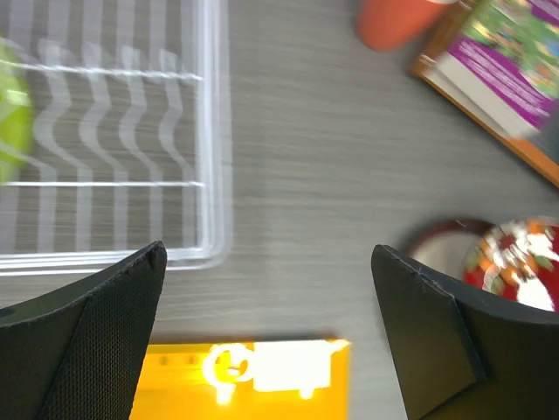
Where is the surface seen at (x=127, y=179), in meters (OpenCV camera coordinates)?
(-0.150, -0.031, 0.333)

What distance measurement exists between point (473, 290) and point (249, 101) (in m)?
0.33

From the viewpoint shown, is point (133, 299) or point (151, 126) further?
point (151, 126)

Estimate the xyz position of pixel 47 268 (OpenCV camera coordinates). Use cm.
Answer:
(-21.0, 5.1, 30.6)

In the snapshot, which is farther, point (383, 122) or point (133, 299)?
point (383, 122)

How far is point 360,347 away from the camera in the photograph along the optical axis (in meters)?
0.36

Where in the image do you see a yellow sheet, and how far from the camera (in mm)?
(244, 376), 311 mm

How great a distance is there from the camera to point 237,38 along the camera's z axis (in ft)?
1.26

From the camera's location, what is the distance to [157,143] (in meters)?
0.35

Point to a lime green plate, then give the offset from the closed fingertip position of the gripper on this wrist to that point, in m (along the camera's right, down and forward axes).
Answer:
[9, 114], offset (-0.234, -0.103, 0.147)

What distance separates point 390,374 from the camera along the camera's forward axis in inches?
14.24

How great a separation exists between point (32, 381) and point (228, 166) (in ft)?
0.99

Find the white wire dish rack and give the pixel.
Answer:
(210, 131)

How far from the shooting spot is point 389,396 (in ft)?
1.17

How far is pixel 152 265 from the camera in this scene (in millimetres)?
133

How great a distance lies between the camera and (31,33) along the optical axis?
33.4cm

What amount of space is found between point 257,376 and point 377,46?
0.39 meters

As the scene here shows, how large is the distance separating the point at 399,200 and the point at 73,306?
1.213 ft

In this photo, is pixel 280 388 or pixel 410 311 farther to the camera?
pixel 280 388

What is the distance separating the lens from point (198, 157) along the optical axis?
0.35m
